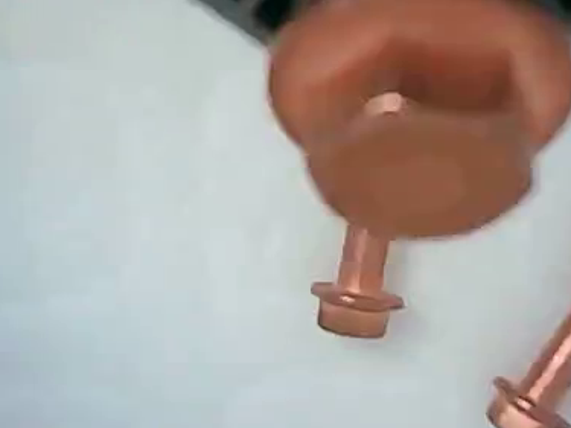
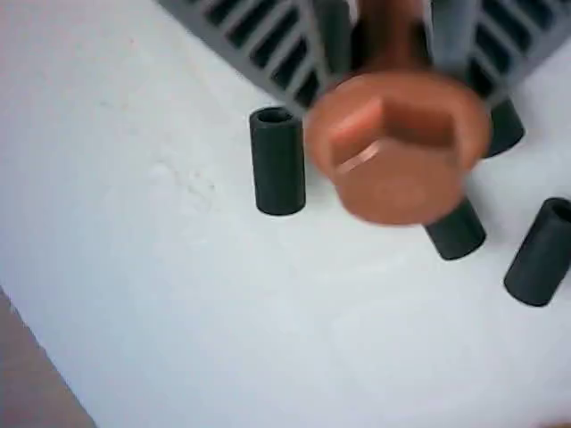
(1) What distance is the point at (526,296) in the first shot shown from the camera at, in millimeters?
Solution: roughly 319 millimetres
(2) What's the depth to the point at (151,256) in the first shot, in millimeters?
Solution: roughly 307 millimetres
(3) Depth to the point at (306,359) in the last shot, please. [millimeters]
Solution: roughly 233 millimetres
